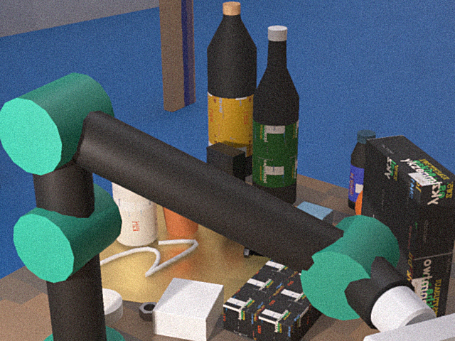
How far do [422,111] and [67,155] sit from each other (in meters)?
2.823

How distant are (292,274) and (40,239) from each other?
0.381m

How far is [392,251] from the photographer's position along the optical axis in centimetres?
86.8

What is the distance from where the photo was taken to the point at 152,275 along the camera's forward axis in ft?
3.830

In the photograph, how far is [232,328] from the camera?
1.038 meters

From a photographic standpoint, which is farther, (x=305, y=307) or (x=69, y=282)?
(x=305, y=307)

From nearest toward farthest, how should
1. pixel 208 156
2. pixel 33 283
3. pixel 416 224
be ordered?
1. pixel 416 224
2. pixel 33 283
3. pixel 208 156

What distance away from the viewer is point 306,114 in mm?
3419

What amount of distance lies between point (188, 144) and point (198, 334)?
213.5 centimetres

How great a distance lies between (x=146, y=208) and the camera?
121.4cm

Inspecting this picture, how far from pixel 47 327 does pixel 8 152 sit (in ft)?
1.064

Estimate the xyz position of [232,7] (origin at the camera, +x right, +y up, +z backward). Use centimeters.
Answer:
(0.9, 27.6, -135.6)

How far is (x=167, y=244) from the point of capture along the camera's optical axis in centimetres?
124.7

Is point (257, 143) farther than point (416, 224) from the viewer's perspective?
Yes

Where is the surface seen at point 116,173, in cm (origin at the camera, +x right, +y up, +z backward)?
(-11.4, -0.3, -82.1)

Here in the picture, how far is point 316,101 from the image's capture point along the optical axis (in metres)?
3.560

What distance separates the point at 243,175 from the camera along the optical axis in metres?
1.383

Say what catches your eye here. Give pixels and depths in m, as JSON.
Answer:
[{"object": "bottle", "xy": [232, 83], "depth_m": 1.383}, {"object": "nut", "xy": [146, 311], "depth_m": 1.063}]
